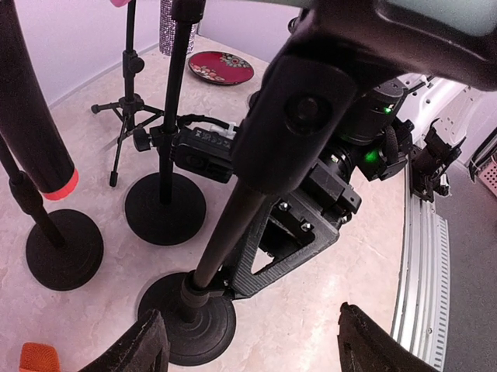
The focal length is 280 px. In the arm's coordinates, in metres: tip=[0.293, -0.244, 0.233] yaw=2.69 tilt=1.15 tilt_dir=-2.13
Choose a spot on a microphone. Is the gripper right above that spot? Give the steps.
Microphone: pixel (28, 129)
Going straight down, the gripper lands at: (205, 355)
Offset right in the image: about -0.130 m
Offset up in the image: about 0.079 m
Image right, in the arm's axes = (cos(yaw), sin(yaw)) = (cos(2.69), sin(2.69)) = (-0.900, 0.436)
Image up, in the arm's axes = (-sin(yaw), cos(yaw)) = (-0.436, -0.900)
Move = offset right * image right + offset up * image up = -0.130 * (-0.900, 0.436) + 0.079 * (-0.436, -0.900) = (0.083, -0.128) m
Target = tip + move = (0.293, -0.244) + (0.083, -0.128) = (0.376, -0.372) m
Distance to move = sqrt(0.083^2 + (-0.128)^2) = 0.153 m
Lined up (within 0.02 m)? 0.153 >= 0.02, so no
